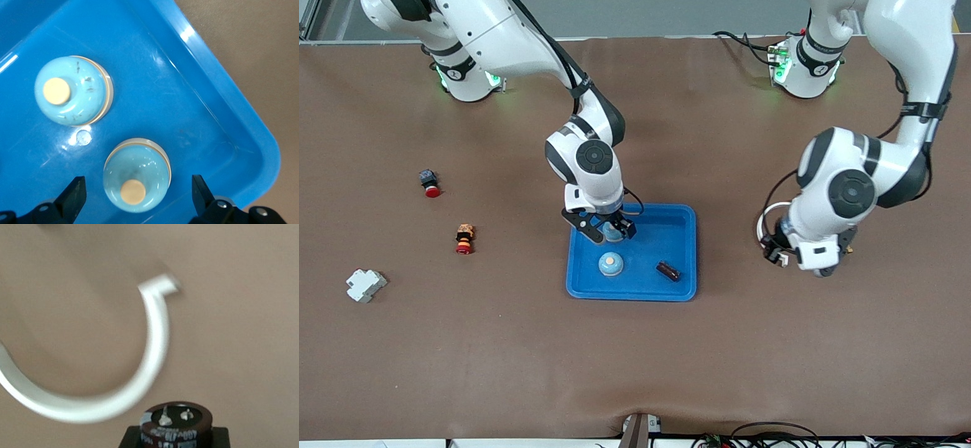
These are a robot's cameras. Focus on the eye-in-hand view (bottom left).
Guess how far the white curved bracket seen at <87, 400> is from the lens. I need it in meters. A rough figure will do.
About 0.34 meters
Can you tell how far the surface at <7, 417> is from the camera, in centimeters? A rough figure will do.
About 37 centimeters
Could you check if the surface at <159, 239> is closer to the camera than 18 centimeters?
No
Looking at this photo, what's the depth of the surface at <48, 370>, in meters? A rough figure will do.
About 0.34 meters
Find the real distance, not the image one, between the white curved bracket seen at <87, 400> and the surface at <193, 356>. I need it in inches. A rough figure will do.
About 4 inches
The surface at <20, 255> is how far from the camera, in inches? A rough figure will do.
About 13 inches
